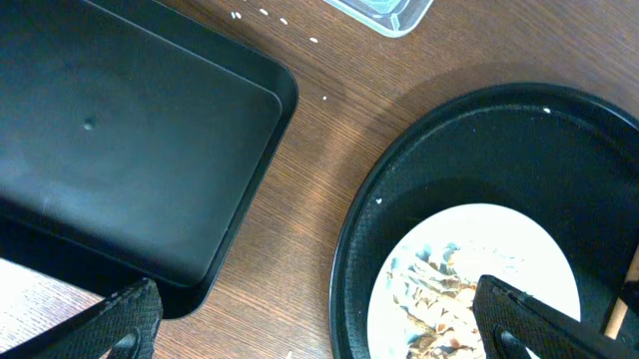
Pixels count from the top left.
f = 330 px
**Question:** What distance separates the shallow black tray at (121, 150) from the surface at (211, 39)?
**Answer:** roughly 11 centimeters

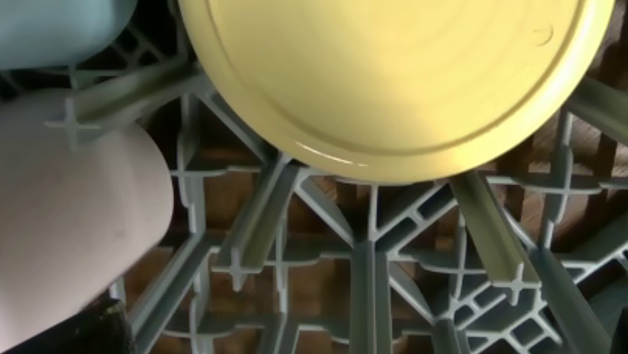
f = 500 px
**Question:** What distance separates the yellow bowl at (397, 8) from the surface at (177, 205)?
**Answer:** roughly 15 centimeters

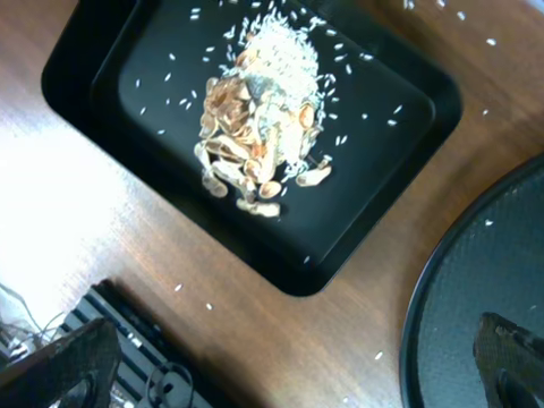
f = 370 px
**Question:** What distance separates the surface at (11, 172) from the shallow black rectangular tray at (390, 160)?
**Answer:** roughly 35 centimeters

